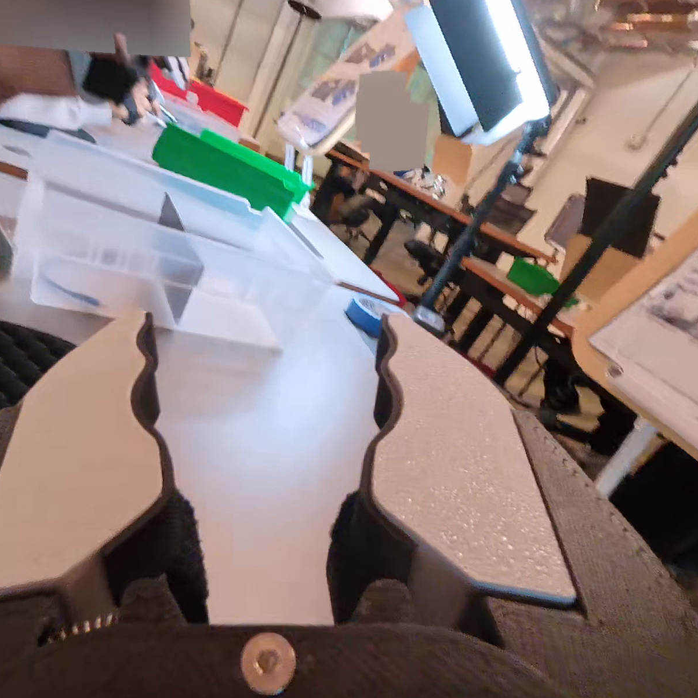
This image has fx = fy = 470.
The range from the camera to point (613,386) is 0.436m.
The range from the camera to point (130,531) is 0.063m.
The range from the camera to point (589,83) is 5.488m.
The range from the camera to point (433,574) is 0.068m.
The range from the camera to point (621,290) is 0.478m.
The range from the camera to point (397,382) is 0.101m.
